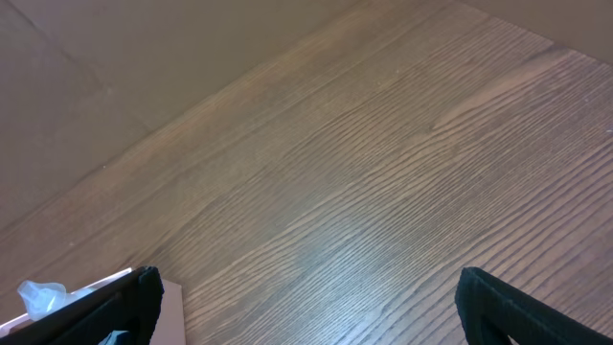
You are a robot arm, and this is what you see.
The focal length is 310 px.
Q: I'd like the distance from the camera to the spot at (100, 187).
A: 62.5 centimetres
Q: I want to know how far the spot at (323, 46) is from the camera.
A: 65.9 centimetres
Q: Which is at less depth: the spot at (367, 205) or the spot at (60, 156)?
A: The spot at (367, 205)
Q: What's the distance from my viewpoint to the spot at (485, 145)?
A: 44.3 centimetres
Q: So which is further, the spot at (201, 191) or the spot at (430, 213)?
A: The spot at (201, 191)
